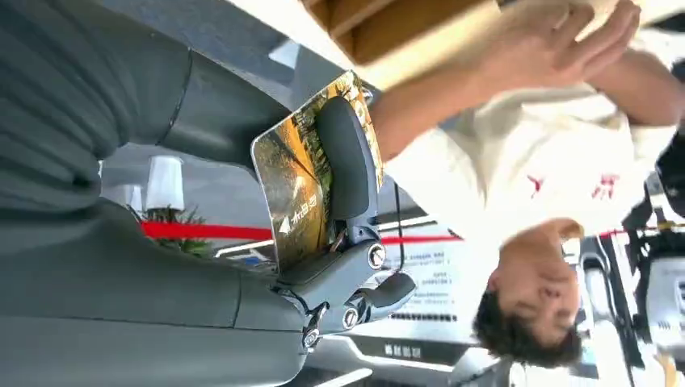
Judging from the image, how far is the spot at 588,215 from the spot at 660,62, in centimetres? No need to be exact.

Estimated: 33cm.

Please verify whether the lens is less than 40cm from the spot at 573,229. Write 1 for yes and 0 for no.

0

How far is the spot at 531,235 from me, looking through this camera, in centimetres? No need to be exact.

That's 76cm.

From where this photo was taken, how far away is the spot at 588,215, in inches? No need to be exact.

Looks like 31in.

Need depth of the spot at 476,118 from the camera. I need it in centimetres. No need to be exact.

About 74cm.

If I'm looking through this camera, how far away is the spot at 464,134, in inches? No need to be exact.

About 29in.

